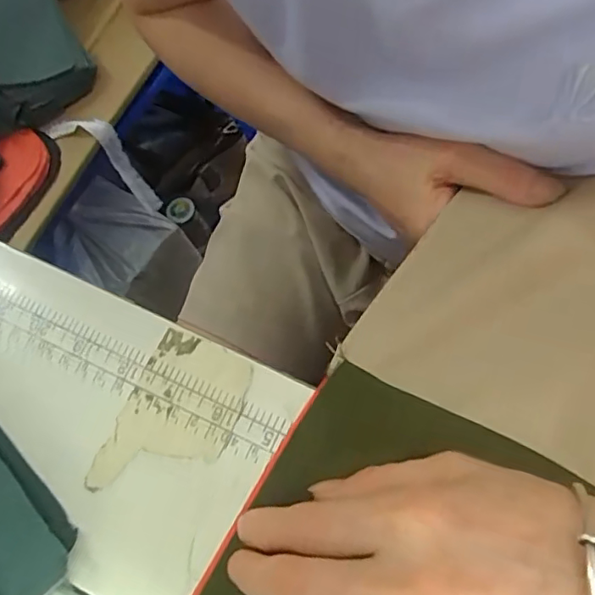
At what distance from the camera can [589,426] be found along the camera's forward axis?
23.8 cm

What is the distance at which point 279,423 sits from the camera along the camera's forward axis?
24.9 centimetres

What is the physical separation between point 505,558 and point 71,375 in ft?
0.659

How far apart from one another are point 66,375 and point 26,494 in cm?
5.6

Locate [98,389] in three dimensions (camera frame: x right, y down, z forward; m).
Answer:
(-0.095, 0.044, 0.260)

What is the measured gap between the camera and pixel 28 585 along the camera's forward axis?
0.218m

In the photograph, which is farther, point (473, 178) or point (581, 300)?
point (473, 178)

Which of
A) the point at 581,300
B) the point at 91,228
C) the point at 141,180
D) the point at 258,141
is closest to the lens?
the point at 581,300

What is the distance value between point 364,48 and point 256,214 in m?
0.213

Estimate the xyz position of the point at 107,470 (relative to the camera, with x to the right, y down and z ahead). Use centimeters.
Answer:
(-8.7, 7.9, 24.6)

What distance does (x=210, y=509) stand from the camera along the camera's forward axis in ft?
0.775

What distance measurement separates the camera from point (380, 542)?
177 millimetres

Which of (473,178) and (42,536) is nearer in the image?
(42,536)

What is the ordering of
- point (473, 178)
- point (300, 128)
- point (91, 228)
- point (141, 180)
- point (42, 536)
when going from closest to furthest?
point (42, 536), point (473, 178), point (300, 128), point (141, 180), point (91, 228)

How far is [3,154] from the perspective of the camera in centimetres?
57.7

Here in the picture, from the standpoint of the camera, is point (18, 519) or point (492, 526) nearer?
point (492, 526)

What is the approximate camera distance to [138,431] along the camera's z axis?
252 mm

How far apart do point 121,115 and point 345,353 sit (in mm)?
480

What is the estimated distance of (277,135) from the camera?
1.293 feet

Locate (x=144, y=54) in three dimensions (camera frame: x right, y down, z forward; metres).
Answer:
(-0.171, -0.269, 0.624)

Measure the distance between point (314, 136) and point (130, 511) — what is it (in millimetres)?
251

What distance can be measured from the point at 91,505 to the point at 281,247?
26.8cm

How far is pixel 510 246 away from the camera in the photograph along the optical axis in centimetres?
28.1
